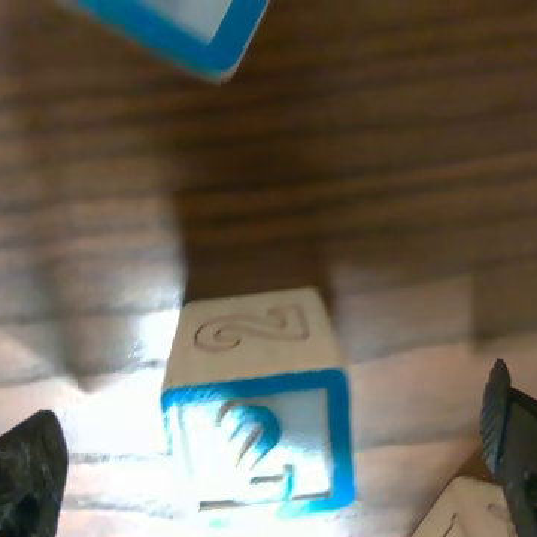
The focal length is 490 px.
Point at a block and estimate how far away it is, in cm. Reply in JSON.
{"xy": [257, 381], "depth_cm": 7.4}
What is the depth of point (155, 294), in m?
0.101
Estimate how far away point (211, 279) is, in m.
0.101
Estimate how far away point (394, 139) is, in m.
0.092
